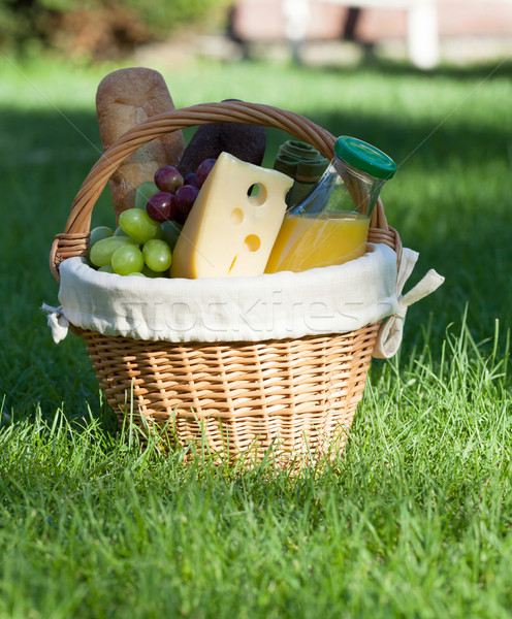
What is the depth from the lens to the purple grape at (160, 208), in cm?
205.4
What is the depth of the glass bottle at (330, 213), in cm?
204.0
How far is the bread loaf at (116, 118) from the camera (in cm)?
217.2
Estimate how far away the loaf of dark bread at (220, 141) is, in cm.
212.6
